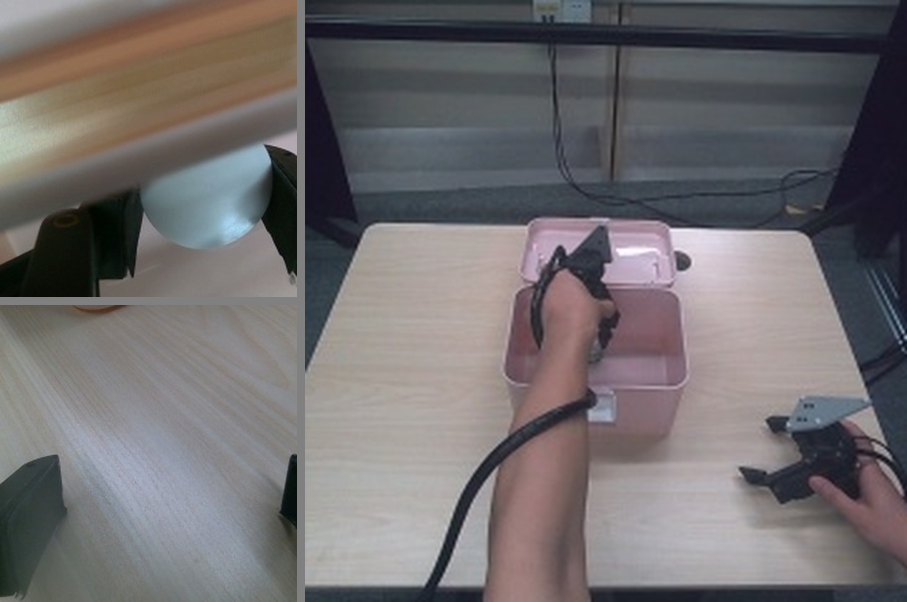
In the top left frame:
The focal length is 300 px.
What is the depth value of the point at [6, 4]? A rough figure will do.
12 cm.
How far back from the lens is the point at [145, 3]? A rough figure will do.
12 cm.
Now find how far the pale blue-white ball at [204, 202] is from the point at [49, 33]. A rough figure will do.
8 cm.
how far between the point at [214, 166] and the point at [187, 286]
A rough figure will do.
10 cm.
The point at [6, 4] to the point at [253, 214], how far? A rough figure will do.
12 cm.
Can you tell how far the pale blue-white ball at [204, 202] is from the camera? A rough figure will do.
8 cm.
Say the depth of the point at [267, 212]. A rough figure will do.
9 cm.
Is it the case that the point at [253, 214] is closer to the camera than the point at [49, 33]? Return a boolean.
True
